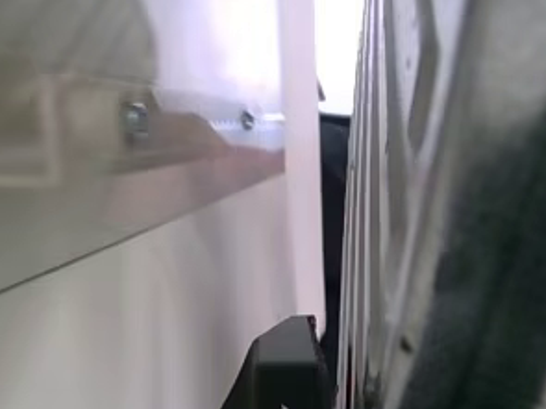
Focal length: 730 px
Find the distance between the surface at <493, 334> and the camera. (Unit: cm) 5cm
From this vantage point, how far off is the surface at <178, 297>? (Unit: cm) 26cm
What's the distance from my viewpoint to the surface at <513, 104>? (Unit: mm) 46mm
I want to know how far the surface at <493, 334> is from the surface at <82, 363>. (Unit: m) 0.15m
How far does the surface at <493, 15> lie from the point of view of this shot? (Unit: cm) 5cm
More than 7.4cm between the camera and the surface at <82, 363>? Yes
